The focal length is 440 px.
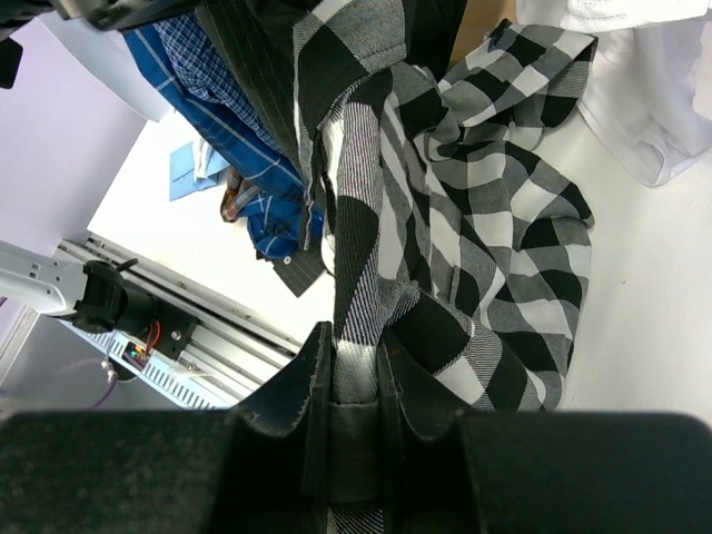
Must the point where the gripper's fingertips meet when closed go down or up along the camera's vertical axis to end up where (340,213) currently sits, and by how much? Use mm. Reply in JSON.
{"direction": "up", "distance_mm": 38}

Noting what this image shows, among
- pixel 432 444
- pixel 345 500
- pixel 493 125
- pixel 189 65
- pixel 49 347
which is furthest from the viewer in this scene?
pixel 49 347

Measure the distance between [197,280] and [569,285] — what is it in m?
0.522

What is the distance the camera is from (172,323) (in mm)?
652

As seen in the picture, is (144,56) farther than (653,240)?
No

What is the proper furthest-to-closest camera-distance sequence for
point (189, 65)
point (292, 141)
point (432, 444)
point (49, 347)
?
point (49, 347) > point (292, 141) > point (189, 65) > point (432, 444)

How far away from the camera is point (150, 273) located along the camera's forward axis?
2.357ft

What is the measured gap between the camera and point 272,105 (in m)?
0.394

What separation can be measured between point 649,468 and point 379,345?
0.287 ft

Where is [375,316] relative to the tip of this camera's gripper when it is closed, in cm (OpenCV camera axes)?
(0.6, -0.7, -2.5)

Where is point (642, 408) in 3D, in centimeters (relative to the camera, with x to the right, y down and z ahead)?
(27.0, 13.1, 41.2)

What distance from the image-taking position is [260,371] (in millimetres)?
578

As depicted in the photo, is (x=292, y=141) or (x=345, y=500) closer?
(x=345, y=500)

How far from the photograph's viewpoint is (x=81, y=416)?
0.034m

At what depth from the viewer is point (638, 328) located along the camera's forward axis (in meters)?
0.434

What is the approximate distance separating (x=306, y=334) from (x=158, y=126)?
551 millimetres

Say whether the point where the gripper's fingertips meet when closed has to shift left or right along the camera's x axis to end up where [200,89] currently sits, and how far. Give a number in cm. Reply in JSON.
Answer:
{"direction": "left", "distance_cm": 14.0}

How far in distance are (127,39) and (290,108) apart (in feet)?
0.503

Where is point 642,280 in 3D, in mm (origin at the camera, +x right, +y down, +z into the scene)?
(291, 9, 445)

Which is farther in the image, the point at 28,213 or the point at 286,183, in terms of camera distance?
the point at 28,213

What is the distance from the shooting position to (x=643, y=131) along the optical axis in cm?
46.5

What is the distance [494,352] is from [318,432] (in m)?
0.128

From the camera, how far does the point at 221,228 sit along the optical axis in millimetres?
690

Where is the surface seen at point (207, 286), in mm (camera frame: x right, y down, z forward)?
(-234, 22, 664)

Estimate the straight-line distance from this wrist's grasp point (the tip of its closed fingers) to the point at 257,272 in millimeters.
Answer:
509

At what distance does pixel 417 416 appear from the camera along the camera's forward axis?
0.070 meters

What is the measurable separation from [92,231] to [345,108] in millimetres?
820
